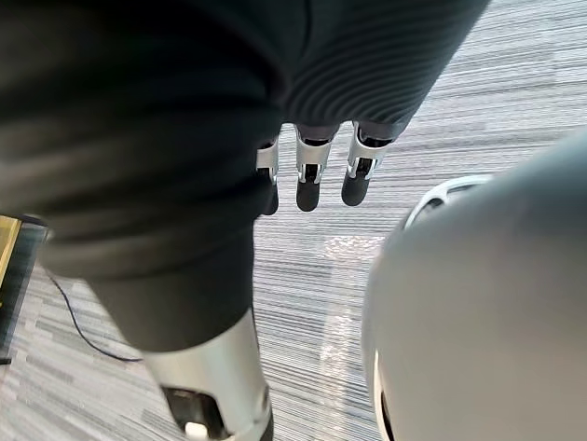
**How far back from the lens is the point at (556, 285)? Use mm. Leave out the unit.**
106

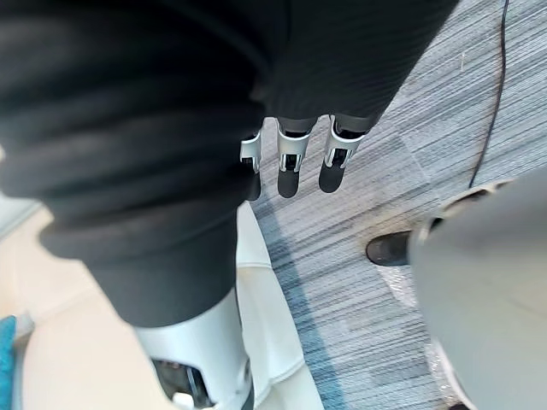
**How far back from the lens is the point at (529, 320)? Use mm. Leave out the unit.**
131

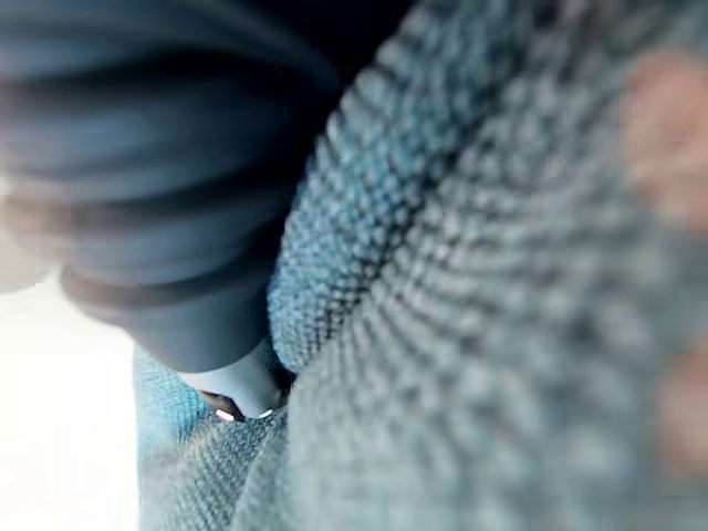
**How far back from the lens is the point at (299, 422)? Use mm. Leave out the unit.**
74

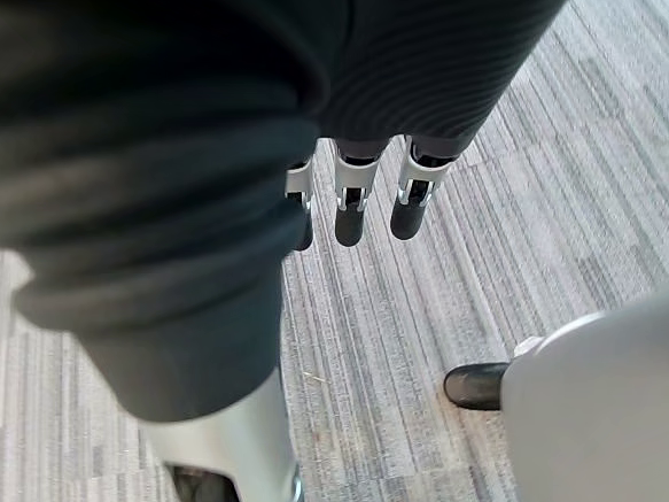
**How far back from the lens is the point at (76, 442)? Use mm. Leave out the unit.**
709

